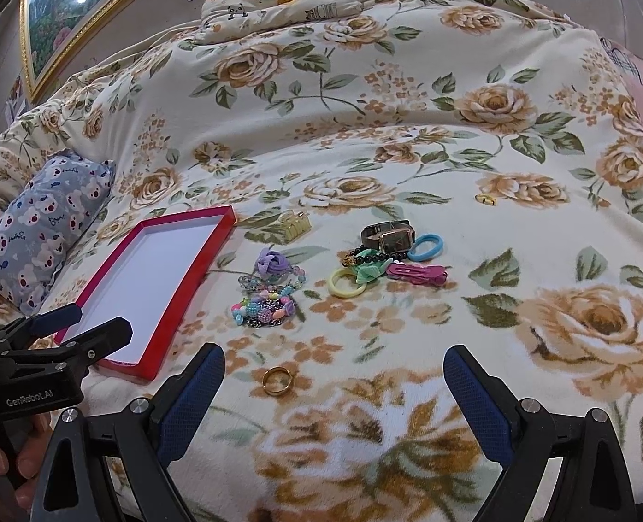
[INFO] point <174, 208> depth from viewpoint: 0.57 m.
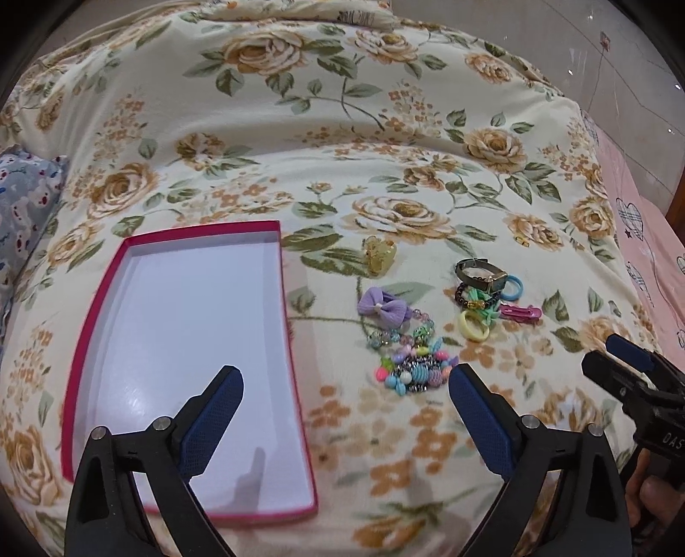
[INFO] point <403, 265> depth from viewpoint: 0.30 m.
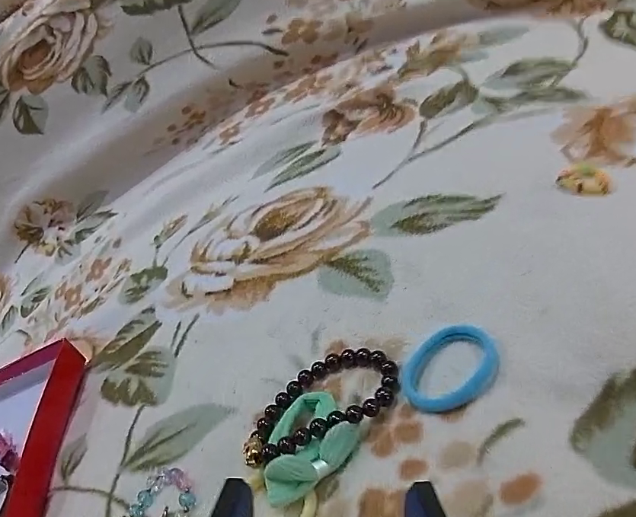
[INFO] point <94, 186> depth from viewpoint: 0.55 m.
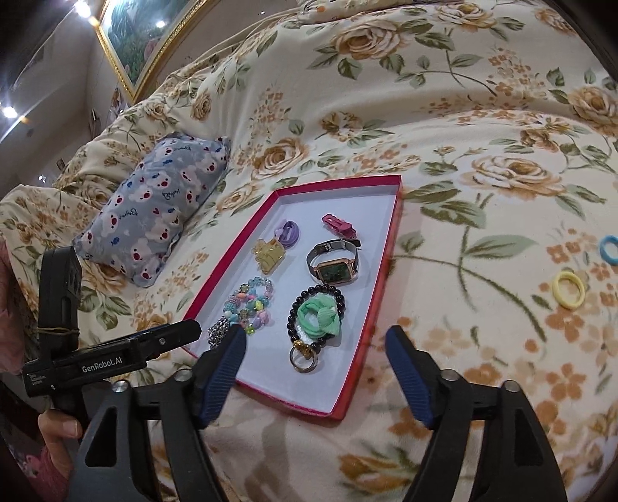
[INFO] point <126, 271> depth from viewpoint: 0.51 m.
